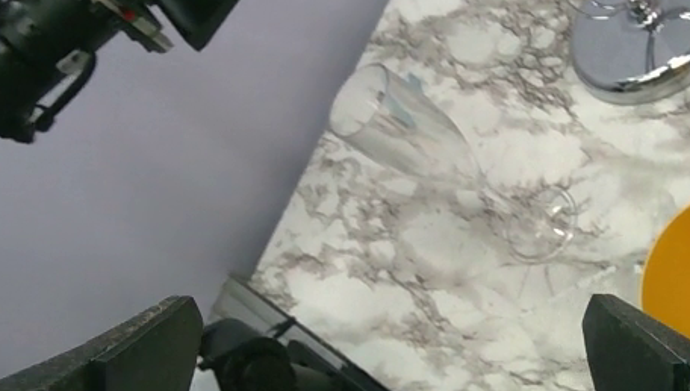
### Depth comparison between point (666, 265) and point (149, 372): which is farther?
point (666, 265)

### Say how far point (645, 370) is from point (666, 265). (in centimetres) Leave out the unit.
19.2

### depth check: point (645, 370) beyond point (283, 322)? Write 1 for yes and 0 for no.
0

